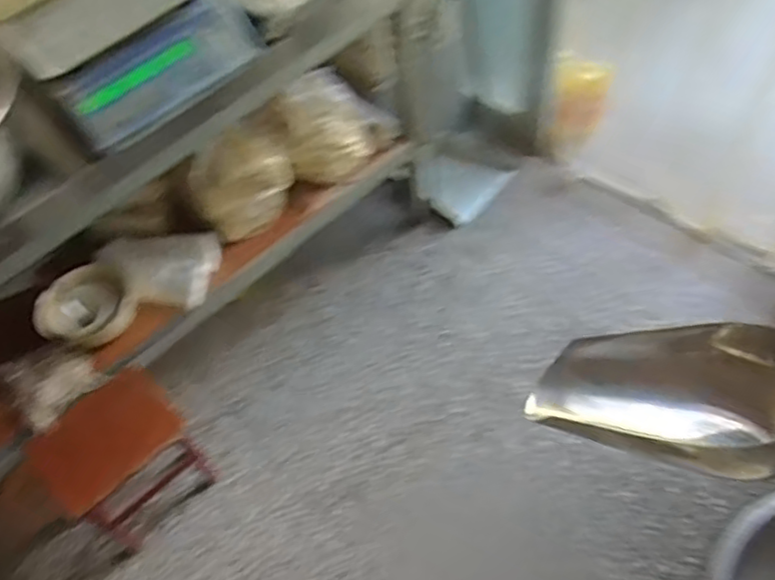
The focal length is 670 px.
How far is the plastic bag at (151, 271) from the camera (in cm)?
159.1
